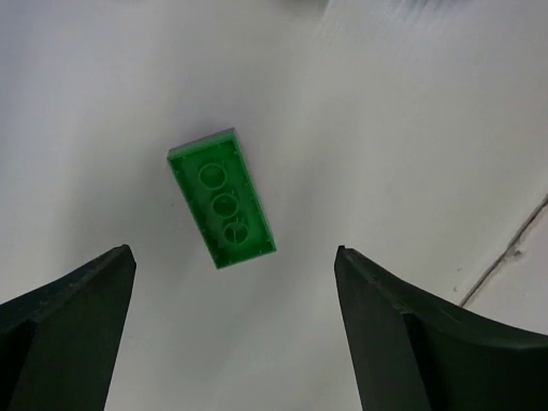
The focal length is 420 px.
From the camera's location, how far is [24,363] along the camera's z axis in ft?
0.250

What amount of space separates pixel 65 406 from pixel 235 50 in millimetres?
156

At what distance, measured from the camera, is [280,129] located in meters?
0.212

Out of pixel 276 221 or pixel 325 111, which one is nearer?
pixel 325 111

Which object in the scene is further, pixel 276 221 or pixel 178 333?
pixel 178 333

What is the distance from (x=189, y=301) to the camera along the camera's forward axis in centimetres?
25.6

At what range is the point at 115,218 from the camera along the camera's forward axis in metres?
0.225

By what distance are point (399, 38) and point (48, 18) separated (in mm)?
158

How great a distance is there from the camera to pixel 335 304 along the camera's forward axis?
0.271 meters

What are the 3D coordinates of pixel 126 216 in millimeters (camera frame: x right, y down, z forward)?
(-80, 6, 225)

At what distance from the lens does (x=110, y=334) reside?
124mm

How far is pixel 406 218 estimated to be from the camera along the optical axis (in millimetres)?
246

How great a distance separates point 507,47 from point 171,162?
169 millimetres

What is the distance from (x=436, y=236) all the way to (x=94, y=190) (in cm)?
19.6

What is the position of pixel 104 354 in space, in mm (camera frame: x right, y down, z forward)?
(-49, 43, 118)

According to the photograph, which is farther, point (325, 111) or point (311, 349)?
point (311, 349)

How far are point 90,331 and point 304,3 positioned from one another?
158mm

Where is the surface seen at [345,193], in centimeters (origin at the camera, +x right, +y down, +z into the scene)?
(3.9, -0.7, 23.4)

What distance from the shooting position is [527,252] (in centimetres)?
26.2

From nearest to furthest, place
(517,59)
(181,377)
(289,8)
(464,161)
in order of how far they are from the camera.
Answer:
(289,8) < (517,59) < (464,161) < (181,377)

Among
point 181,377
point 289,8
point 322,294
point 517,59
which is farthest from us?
point 181,377

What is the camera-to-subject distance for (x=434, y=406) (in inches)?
2.89

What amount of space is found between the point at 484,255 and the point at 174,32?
221 mm
